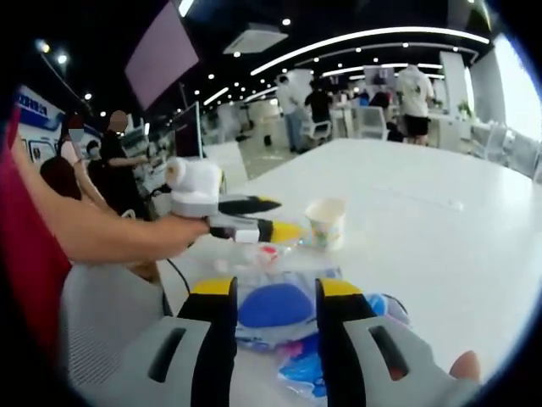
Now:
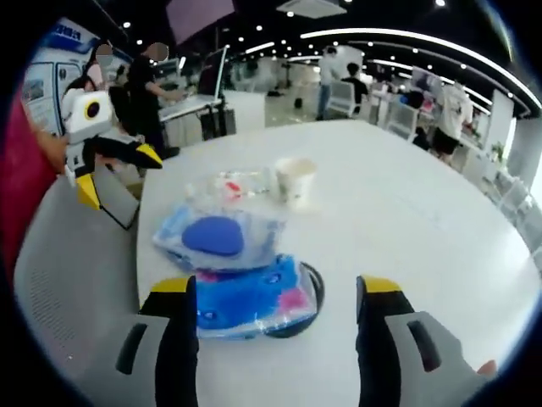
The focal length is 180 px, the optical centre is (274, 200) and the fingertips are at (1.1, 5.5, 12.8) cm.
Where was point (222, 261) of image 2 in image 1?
[296, 328]
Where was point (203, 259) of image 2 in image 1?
[275, 334]
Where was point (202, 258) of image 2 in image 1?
[273, 333]
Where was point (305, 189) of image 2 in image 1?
[341, 227]
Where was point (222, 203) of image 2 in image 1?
[261, 269]
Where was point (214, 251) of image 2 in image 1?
[285, 322]
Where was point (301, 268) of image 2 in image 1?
[389, 302]
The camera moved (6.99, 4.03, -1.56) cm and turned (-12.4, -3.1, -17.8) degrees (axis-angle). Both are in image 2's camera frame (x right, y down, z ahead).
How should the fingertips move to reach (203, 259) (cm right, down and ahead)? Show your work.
In image 1: (275, 334)
Lens distortion: large, but it has little effect on this depth
Corrected for the turn = (275, 334) rotated by (12.4, 3.1, 17.8) degrees = (253, 278)
Parallax in x = 253 - 203 = 50 px
Pixels from centre = 253 - 274 = -21 px
Depth = (focal length * move right - pixels from centre * move ahead) / parallax = (180 * 6.99 - (-21) * (-1.56)) / 50 = (1258.2 - 32.76) / 50 = 1225.44 / 50 = 24.5 cm
Right of the camera: about -10.7 cm
Down from the camera: about 9.0 cm
Offset = (right, down, depth) - fingertips = (-10.7, 9.0, 24.5) - (1.1, 5.5, 12.8) = (-11.8, 3.5, 11.7) cm
Is that point where the fingertips would close? no
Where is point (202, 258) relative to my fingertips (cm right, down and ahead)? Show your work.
In image 1: (273, 333)
Lens distortion: large, but it has little effect on this depth
Corrected for the turn = (273, 333) rotated by (12.4, 3.1, 17.8) degrees = (252, 276)
Parallax in x = 252 - 202 = 50 px
Pixels from centre = 252 - 274 = -22 px
Depth = (focal length * move right - pixels from centre * move ahead) / parallax = (180 * 6.99 - (-22) * (-1.56)) / 50 = (1258.2 - 34.32) / 50 = 1223.88 / 50 = 24.5 cm
Right of the camera: about -10.8 cm
Down from the camera: about 8.8 cm
Offset = (right, down, depth) - fingertips = (-10.8, 8.8, 24.5) - (1.1, 5.5, 12.8) = (-11.9, 3.3, 11.7) cm
Is that point where the fingertips would close? no
